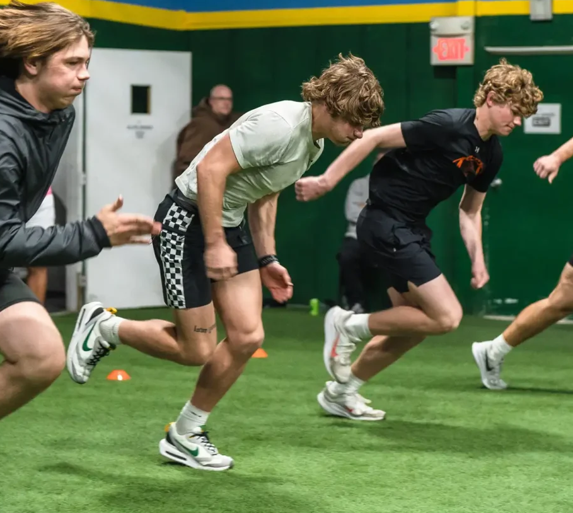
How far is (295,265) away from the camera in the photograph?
10.3 metres

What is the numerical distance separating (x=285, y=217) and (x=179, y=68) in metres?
1.69

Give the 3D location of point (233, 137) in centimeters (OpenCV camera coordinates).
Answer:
(-19, -43, 404)

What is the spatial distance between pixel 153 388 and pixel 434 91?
451cm

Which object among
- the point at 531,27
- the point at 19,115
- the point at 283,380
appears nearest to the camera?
the point at 19,115

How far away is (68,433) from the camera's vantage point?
5089 mm

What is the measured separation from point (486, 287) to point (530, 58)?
195cm

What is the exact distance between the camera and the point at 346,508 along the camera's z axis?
393 centimetres

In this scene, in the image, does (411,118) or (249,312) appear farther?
(411,118)

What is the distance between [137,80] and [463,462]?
20.3 ft

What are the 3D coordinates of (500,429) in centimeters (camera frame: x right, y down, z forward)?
(99, 80, 522)

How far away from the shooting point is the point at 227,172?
402cm

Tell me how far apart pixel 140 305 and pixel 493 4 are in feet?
13.2

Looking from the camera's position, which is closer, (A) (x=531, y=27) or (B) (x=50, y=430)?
(B) (x=50, y=430)

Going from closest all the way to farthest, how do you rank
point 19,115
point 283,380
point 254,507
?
point 19,115, point 254,507, point 283,380

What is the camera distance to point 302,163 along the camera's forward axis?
4.21m

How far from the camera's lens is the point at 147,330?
4491 mm

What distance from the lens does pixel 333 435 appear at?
507 centimetres

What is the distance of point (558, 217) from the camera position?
9.28m

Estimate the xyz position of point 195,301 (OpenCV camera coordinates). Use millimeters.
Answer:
(-347, 171, 4271)

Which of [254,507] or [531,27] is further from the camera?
[531,27]

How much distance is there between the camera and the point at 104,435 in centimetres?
505

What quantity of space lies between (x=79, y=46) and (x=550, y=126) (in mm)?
6519
